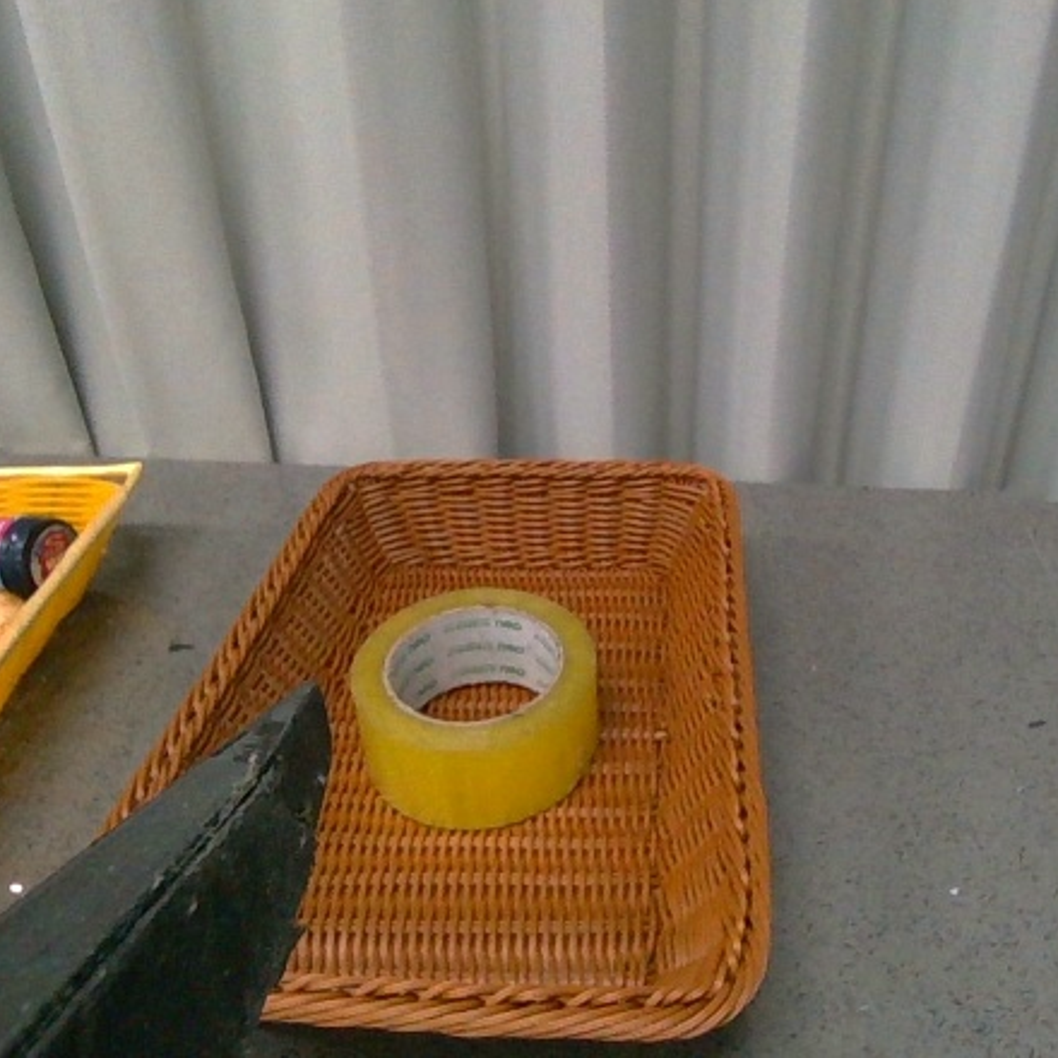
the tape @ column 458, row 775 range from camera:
39.6cm
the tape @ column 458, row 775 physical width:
10.2cm
